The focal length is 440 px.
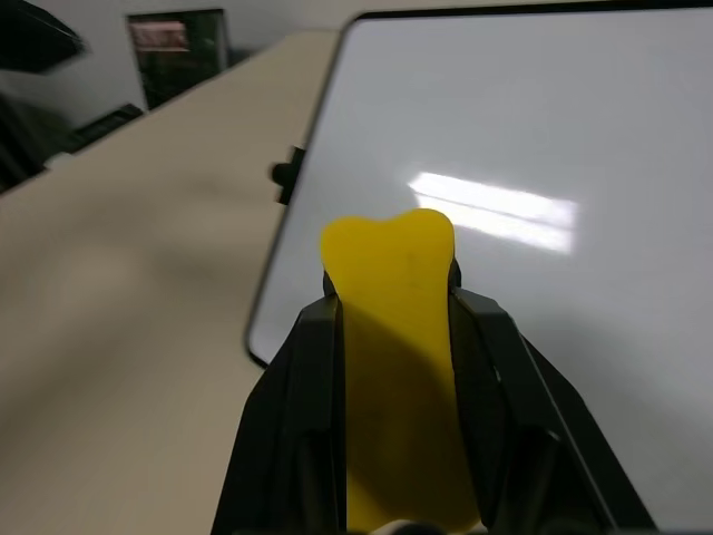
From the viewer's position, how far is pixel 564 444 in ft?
0.197

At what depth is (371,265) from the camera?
0.324 feet

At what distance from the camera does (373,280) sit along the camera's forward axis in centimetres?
9.8

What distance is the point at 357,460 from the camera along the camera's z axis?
0.087m

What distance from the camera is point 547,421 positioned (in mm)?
62

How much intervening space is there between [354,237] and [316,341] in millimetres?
36

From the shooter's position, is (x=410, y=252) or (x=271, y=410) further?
(x=410, y=252)

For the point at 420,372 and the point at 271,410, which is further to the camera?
the point at 420,372

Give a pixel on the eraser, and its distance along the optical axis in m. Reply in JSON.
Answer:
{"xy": [391, 323], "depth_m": 0.095}

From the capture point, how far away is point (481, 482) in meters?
0.073

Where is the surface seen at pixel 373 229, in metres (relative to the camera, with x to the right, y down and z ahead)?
(0.005, -0.009, 0.104)

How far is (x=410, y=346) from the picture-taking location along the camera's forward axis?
0.307 feet

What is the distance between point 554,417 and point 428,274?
42mm

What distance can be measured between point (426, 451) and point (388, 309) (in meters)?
0.030

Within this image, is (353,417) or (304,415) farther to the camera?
(353,417)

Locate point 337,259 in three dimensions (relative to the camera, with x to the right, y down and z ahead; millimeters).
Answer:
(-3, -2, 102)

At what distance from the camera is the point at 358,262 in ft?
0.327
